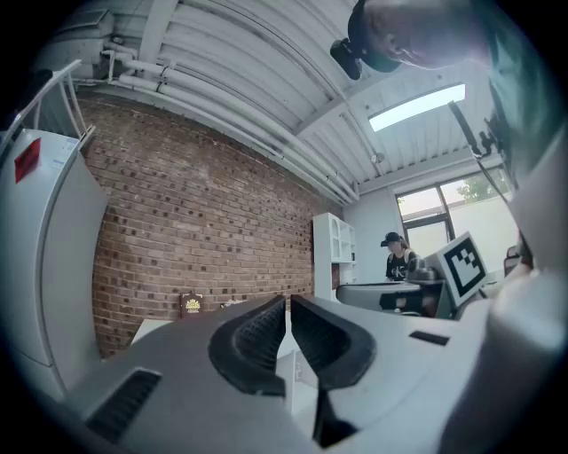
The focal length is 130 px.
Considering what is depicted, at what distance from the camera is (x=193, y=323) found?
0.056 m

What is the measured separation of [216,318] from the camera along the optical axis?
0.208ft

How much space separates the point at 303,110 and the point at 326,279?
212.9cm

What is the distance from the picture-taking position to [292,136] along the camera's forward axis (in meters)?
1.313

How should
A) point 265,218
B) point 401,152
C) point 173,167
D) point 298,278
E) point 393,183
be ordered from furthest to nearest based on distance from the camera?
point 393,183 → point 401,152 → point 298,278 → point 265,218 → point 173,167

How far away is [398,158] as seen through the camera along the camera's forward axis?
1.858 meters

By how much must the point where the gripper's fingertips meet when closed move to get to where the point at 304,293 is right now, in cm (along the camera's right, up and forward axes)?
(23.7, -79.2, 147.7)

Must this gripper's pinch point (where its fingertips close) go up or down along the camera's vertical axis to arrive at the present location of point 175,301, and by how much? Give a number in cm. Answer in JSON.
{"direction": "down", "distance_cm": 47.0}

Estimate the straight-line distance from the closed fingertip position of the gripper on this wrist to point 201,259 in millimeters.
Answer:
1061

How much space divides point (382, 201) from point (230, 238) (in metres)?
2.787

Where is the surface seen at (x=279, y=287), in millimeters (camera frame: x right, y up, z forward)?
(-69, -644, 1354)

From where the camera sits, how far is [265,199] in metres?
1.476

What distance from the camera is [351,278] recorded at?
1.888 meters

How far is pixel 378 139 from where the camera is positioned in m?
1.599

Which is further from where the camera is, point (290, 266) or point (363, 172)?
point (363, 172)

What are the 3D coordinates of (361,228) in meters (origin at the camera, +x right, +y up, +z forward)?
(1.552, -0.014, 2.514)

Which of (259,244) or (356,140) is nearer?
(259,244)

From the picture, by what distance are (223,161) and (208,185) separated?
1.076 ft

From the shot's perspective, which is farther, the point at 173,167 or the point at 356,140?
the point at 356,140

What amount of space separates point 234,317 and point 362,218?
116.89 inches

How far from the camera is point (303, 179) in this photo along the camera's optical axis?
208.1cm

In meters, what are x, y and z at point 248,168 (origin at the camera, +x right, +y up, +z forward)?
(-0.418, 0.657, 1.389)

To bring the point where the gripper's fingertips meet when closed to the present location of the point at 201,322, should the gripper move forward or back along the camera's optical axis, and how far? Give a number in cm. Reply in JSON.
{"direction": "back", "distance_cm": 5.2}

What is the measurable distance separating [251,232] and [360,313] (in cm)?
126.6

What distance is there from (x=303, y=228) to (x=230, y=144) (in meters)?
1.379

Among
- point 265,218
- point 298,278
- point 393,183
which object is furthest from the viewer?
point 393,183

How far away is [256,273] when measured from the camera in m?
1.220
